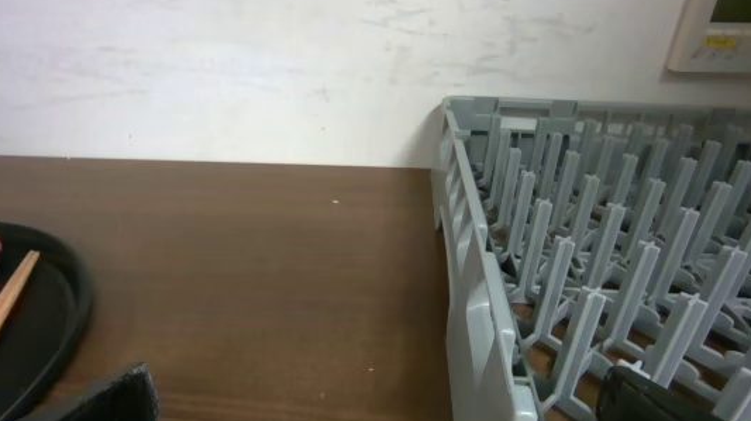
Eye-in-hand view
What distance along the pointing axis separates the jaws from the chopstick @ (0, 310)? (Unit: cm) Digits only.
20.4
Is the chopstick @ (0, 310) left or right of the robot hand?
left
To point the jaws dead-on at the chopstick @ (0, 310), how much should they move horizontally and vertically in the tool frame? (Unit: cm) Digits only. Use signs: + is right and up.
[-27.6, -13.0]
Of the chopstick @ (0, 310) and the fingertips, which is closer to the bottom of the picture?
the fingertips
